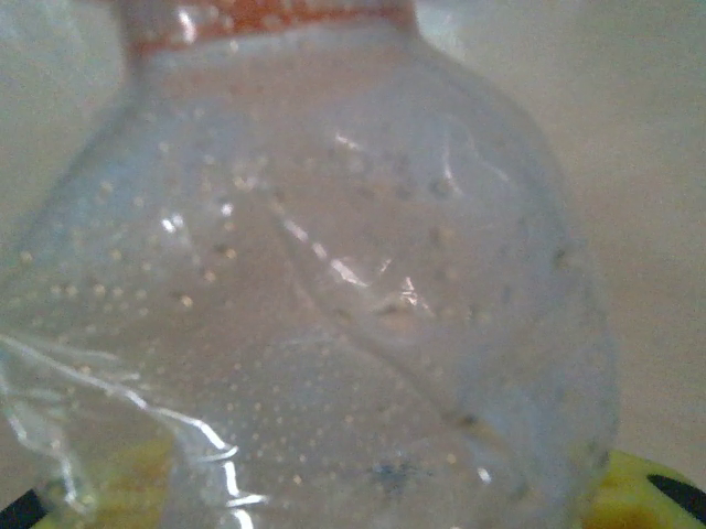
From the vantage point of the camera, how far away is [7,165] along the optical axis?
328 mm

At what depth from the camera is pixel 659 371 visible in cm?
17.7

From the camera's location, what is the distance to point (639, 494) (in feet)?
0.188

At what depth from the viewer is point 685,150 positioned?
0.162 meters

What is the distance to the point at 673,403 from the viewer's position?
171 millimetres

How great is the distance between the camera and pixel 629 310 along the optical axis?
0.186 metres

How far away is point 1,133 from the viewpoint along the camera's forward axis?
0.335 meters
